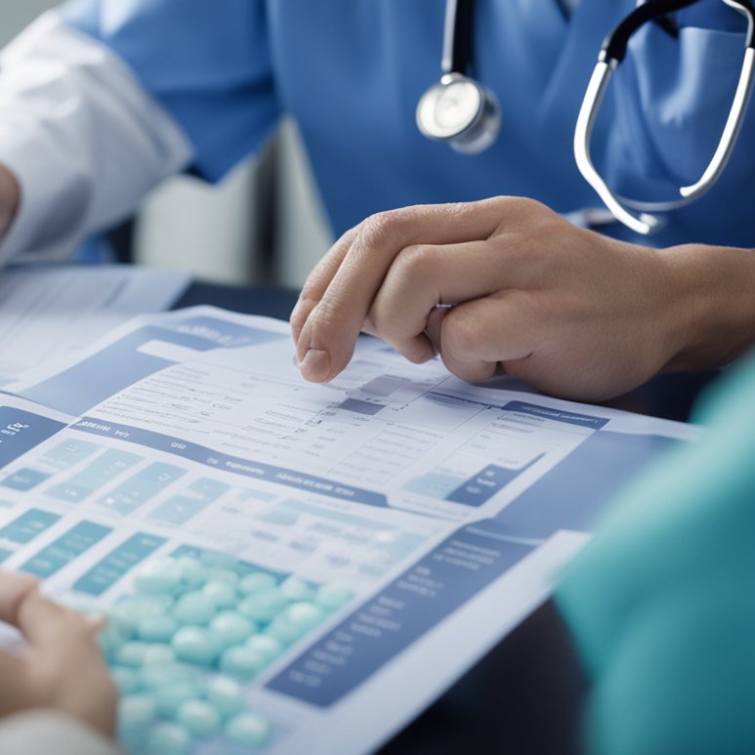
Input: To pick up the stethoscope chest piece @ (459, 113), how wide is it across in centimetres? Digits only.
Output: 5
Input: What's the camera's distance to the stethoscope chest piece @ (459, 113) in centimetres? Digits only.
Output: 97
